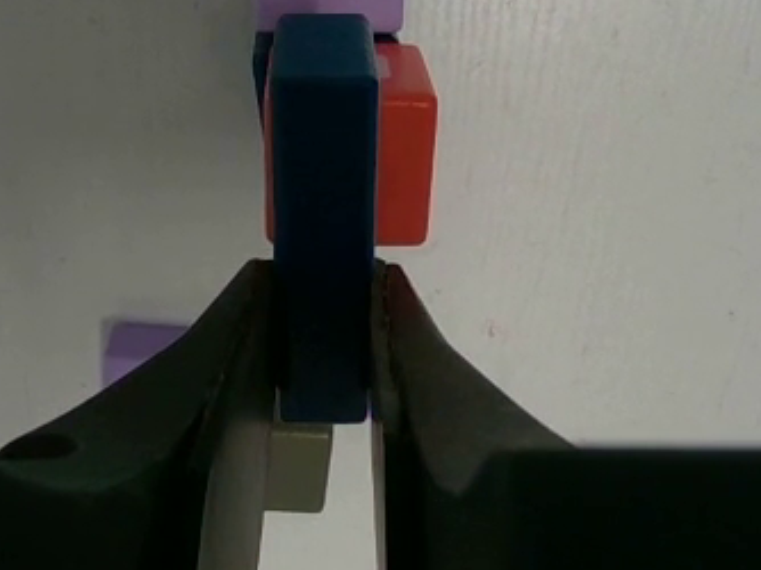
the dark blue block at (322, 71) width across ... 0.014 m
